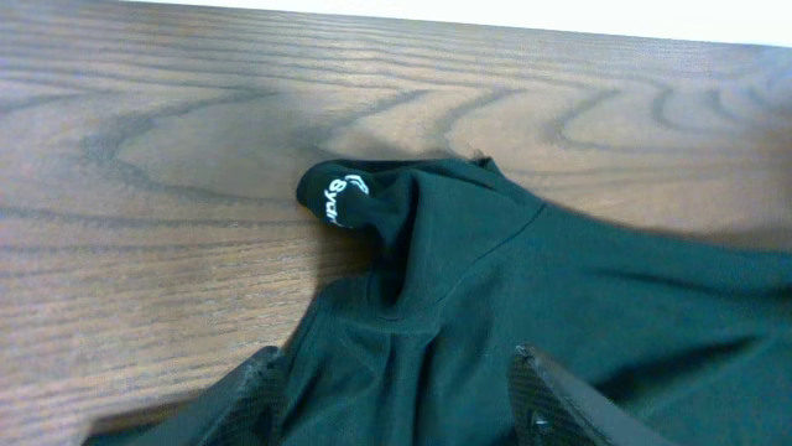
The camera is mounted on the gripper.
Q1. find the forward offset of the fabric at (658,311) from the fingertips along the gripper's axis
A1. The fabric at (658,311): 18.3 cm.

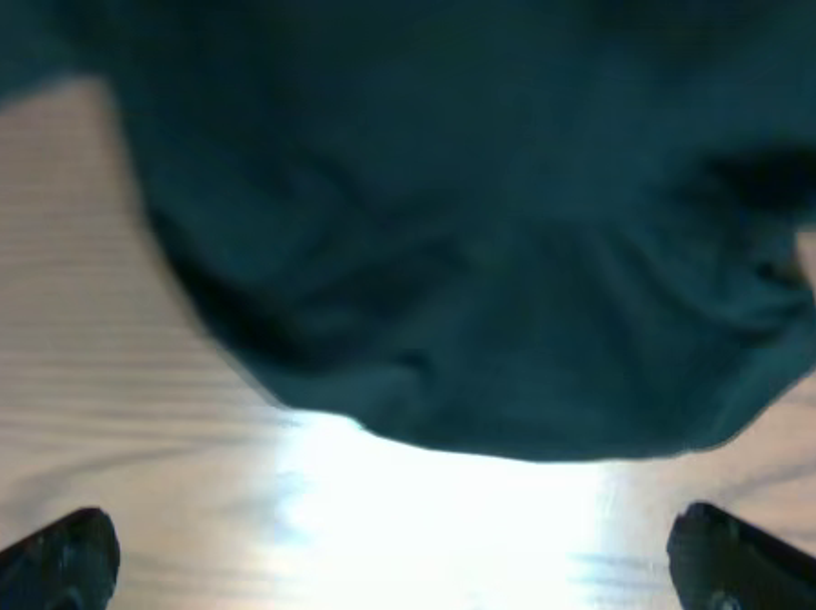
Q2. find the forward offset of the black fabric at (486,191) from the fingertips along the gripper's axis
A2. The black fabric at (486,191): 12.7 cm.

